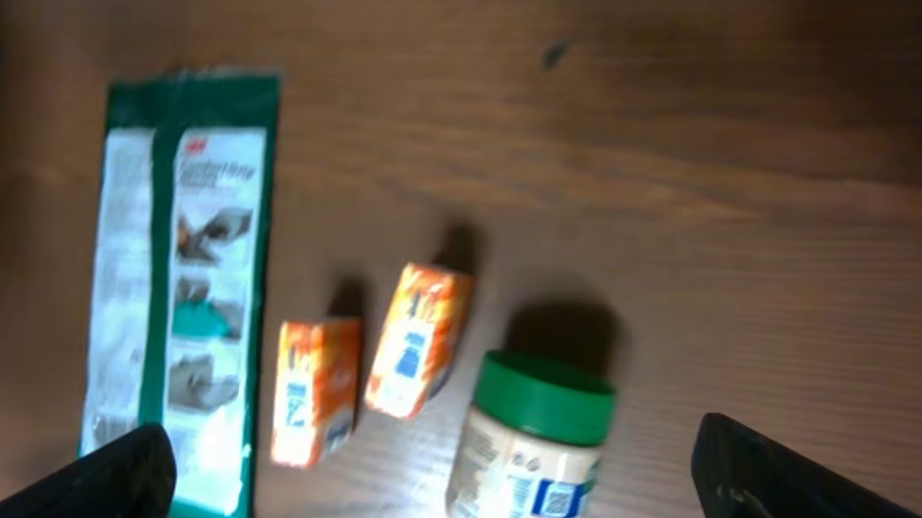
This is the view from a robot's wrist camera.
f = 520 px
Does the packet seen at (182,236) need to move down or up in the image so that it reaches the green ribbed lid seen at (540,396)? down
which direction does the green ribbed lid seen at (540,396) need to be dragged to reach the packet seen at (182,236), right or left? left
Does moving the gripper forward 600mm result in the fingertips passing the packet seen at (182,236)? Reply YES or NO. YES.
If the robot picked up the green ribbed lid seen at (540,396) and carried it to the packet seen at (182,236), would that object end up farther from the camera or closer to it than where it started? farther
